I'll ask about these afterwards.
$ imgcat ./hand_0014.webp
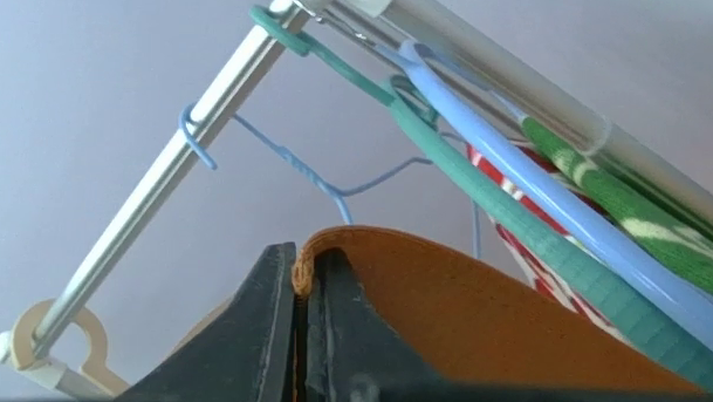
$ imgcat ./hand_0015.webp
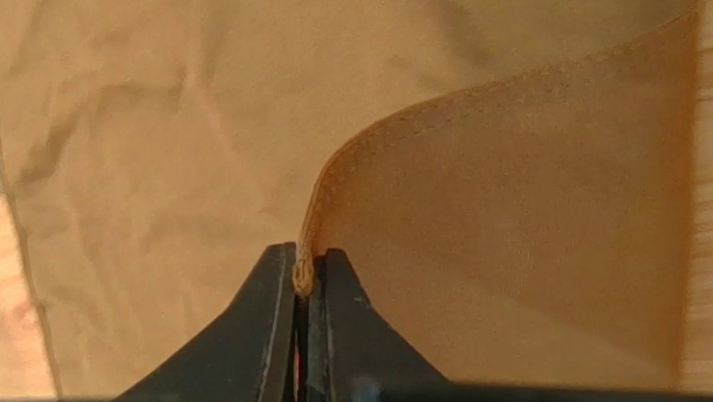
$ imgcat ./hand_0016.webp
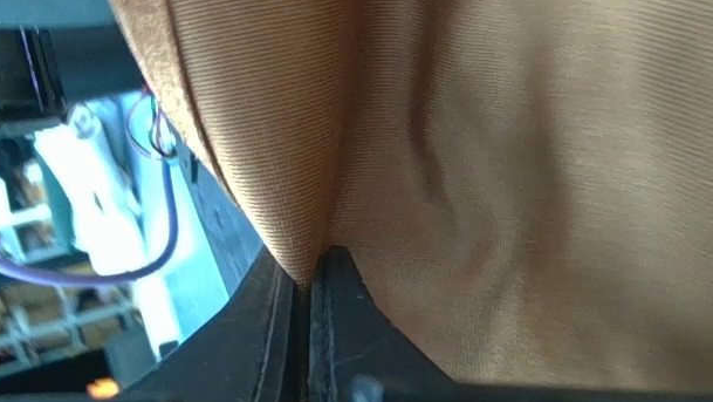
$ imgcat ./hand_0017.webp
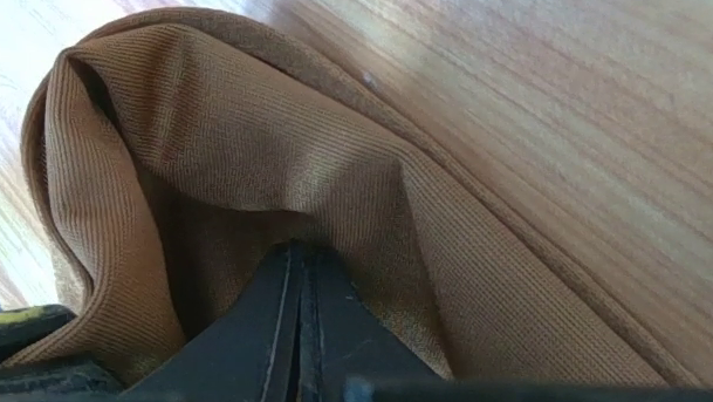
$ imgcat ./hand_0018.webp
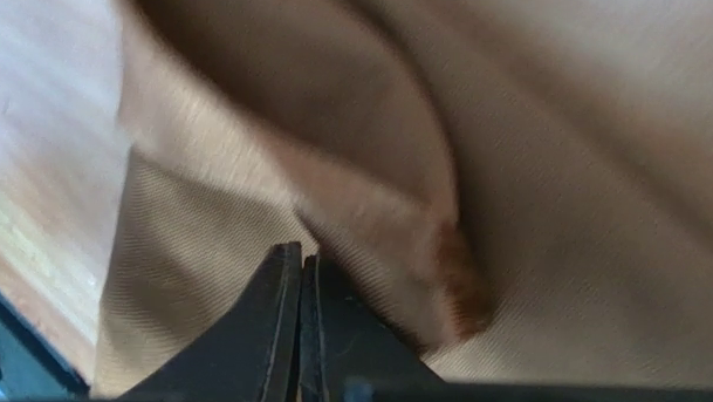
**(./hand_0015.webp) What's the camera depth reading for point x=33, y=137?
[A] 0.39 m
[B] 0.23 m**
A

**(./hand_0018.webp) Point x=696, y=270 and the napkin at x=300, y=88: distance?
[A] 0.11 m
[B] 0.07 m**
B

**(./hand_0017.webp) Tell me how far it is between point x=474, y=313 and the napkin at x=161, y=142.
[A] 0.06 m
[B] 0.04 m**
A

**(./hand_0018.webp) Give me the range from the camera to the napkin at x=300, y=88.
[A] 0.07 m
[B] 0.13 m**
B

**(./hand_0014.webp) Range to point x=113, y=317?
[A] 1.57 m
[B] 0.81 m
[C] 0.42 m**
B

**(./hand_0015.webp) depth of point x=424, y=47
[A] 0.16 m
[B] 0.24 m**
B

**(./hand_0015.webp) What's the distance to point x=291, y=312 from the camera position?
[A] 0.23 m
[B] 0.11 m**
B

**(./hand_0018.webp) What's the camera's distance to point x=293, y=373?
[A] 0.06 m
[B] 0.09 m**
B

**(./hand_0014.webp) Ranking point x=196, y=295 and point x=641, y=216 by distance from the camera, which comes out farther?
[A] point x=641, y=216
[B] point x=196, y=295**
B

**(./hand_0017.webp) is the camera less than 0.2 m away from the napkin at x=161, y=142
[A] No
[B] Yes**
B

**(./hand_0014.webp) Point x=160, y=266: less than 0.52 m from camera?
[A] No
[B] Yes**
A

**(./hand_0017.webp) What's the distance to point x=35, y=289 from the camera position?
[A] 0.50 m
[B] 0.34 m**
B

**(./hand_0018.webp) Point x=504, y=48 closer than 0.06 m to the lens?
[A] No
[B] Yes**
A

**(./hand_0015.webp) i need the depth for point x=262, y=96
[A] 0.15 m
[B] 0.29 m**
B

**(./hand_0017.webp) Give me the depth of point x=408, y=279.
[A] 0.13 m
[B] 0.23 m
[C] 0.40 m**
A

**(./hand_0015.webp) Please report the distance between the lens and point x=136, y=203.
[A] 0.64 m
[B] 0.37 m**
B

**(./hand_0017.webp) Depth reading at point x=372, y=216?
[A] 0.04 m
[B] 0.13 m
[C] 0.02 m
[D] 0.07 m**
B

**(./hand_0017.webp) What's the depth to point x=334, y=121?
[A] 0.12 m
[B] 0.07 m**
A

